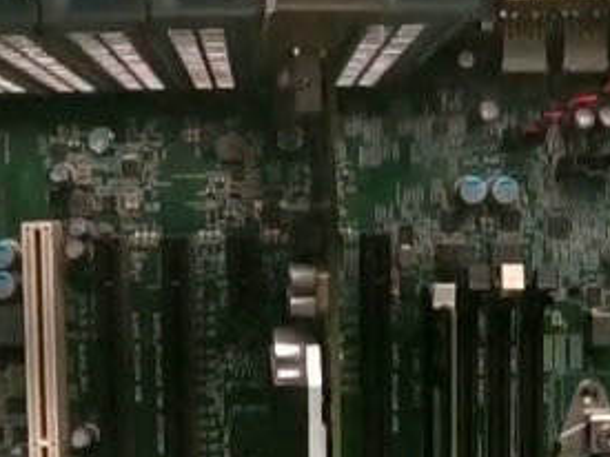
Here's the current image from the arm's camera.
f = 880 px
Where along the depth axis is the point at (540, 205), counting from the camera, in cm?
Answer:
27.7 centimeters.
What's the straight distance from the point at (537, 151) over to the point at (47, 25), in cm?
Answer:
16.4 centimeters.
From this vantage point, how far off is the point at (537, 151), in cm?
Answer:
27.7 centimeters.
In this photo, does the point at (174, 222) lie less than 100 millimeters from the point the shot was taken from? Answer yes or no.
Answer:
No.
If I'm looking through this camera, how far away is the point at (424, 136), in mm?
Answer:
275 millimeters.
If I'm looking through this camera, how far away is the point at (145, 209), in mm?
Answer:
271 millimeters.
